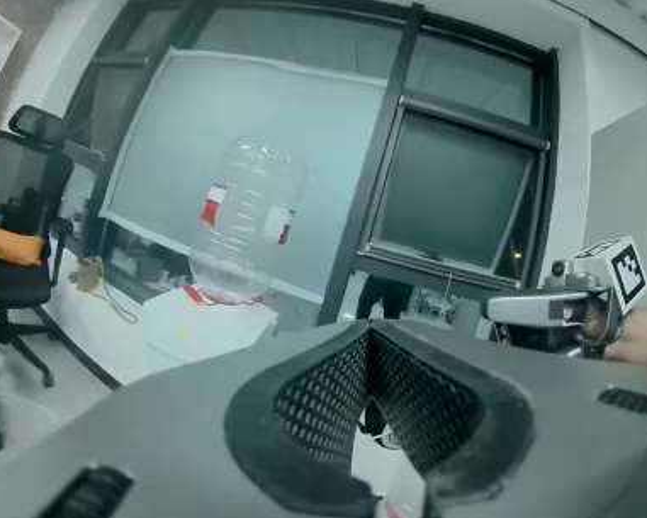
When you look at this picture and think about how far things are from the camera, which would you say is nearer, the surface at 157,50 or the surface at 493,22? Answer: surface at 493,22
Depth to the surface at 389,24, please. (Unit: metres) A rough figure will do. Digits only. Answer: 1.17
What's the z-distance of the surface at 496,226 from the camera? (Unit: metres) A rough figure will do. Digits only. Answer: 1.18
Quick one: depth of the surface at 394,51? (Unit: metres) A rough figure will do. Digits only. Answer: 1.20
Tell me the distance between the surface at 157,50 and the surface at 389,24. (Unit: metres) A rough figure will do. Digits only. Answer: 1.63
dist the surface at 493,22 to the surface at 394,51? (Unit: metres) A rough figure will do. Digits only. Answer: 0.67
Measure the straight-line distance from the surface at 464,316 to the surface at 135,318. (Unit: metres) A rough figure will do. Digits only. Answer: 1.69
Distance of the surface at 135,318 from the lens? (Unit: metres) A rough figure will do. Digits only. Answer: 1.28
